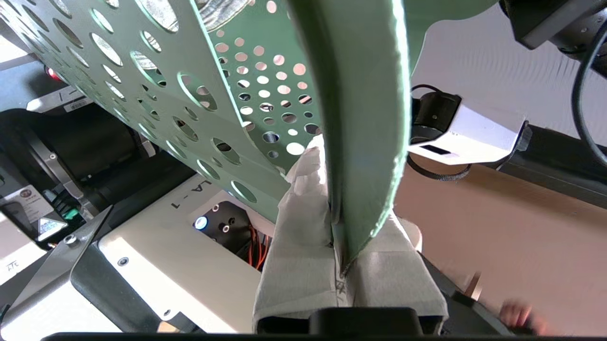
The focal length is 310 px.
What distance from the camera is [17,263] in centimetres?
35.5

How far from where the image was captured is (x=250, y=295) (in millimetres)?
251

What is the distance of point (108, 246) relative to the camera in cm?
28.9

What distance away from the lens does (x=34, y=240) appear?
37.0cm

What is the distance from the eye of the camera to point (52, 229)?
38.1 centimetres

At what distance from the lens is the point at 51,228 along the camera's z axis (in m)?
0.38

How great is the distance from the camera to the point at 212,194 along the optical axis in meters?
0.34

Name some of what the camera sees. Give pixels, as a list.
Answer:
- basket (189, 81)
